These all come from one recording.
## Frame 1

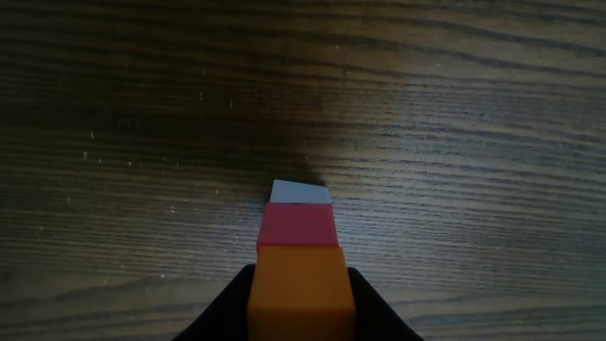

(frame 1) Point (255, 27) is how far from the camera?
121 millimetres

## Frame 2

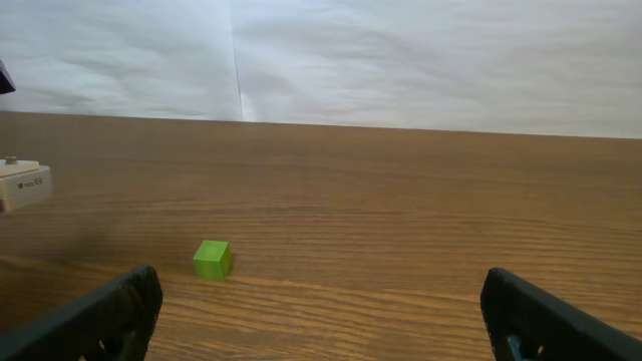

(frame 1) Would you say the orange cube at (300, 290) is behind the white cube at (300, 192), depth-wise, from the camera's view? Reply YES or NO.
NO

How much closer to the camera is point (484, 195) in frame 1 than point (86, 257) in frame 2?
197 millimetres

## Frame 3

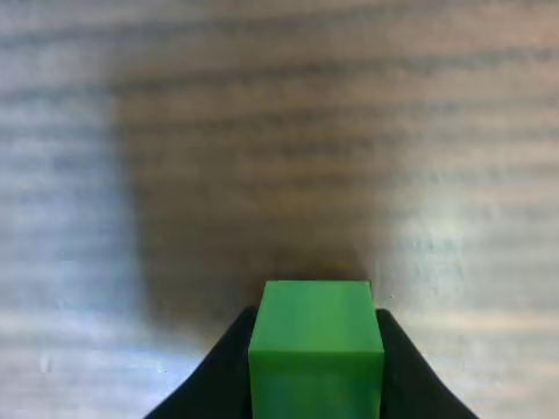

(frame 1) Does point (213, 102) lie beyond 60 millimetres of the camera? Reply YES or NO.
YES

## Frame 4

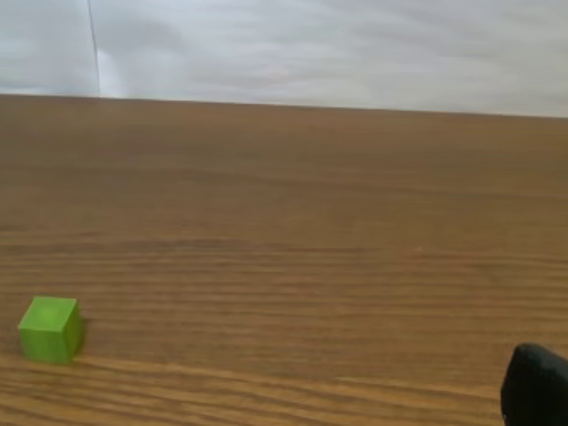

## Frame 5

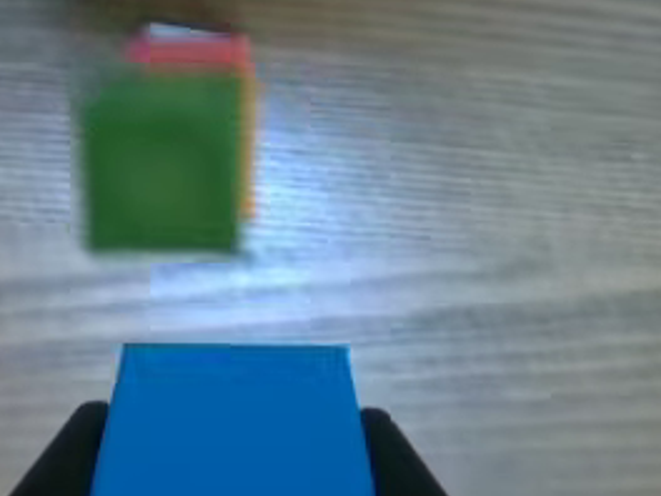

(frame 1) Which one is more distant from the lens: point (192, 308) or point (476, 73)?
point (192, 308)

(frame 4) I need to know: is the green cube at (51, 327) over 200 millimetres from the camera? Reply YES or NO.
YES

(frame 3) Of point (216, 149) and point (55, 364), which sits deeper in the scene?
point (55, 364)

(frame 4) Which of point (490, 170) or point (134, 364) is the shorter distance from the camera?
point (134, 364)

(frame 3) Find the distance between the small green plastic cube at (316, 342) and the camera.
72 millimetres

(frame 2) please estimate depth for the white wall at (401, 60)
557 millimetres

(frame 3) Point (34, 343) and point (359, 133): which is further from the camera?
point (34, 343)

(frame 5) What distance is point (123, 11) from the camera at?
209 millimetres

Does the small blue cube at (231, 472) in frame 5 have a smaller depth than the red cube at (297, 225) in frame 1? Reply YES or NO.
YES

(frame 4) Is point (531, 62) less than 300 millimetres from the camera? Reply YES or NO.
NO

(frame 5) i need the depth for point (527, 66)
226 millimetres

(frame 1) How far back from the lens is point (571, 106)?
130 millimetres

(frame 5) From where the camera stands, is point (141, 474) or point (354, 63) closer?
point (141, 474)

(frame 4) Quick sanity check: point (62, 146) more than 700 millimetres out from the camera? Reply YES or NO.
NO

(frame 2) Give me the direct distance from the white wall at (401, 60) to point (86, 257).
527 millimetres

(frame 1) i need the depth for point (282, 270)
85 millimetres

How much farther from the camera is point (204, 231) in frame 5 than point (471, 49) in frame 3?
35 millimetres

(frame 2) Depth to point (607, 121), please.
575 millimetres

